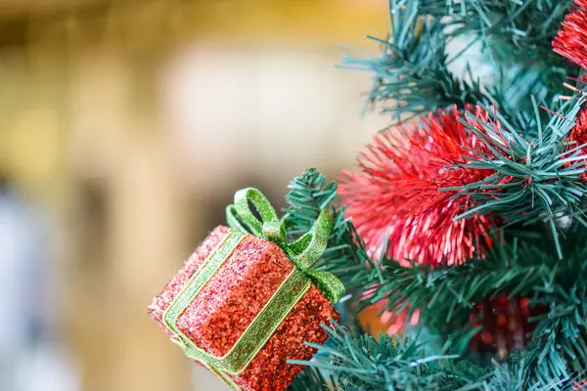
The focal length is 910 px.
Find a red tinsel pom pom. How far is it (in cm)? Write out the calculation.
Position in the image: (417, 192)
Endpoints: (411, 258), (430, 113)
Apparent size = √((430 - 411)² + (258 - 113)²) = 146 px
Real size ≈ 5.8 cm
Distance from the camera = focal length × real size / apparent size = 910 × 5.8 / 146 = 36.2 cm
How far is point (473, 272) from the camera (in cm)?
37.4
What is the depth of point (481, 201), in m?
0.333
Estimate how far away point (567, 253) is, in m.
0.384
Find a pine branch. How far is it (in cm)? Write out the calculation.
Position in the image: (309, 210)
Endpoints: (297, 177), (354, 278)
Apparent size = √((354 - 297)² + (278 - 177)²) = 116 px
Real size ≈ 4.5 cm
Distance from the camera = focal length × real size / apparent size = 910 × 4.5 / 116 = 35.3 cm
